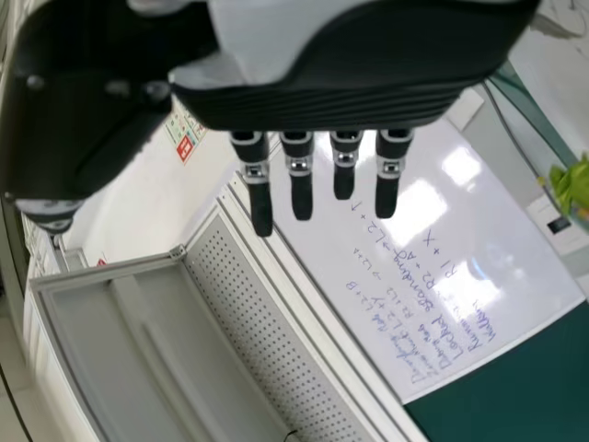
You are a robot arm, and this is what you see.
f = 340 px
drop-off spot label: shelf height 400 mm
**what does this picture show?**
a robot hand with black fingers in front of a whiteboard with writing on it and a grey perforated panel, all seen at a tilt.

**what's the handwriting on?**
the handwriting is on the whiteboard.

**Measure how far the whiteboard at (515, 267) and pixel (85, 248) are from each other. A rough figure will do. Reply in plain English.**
The whiteboard at (515, 267) and pixel (85, 248) are 183 cm apart.

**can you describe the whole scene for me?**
a black and white robot hand hangs down from the top of the view, with four dark fingers pointing downward. behind it there's a tilted whiteboard with handwriting and bright light reflections, next to a grey panel full of small holes. there's also a dark green surface at the lower right and a bit of something bright green at the right edge.

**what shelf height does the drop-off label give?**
400 mm

